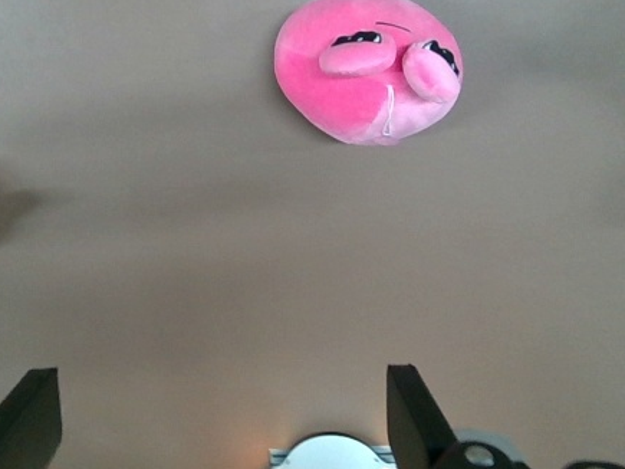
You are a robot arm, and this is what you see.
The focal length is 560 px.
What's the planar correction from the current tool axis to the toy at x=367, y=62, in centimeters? right by 10.1; up by 11.5
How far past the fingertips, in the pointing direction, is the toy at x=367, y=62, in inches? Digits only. 12.1
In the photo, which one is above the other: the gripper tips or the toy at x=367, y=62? the toy at x=367, y=62
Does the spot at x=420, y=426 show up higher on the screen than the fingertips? no
